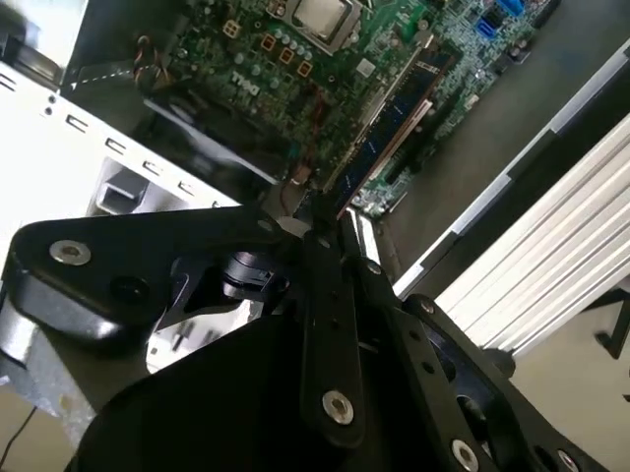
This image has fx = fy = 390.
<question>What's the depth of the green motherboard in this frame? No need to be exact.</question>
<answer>approximately 13 inches</answer>
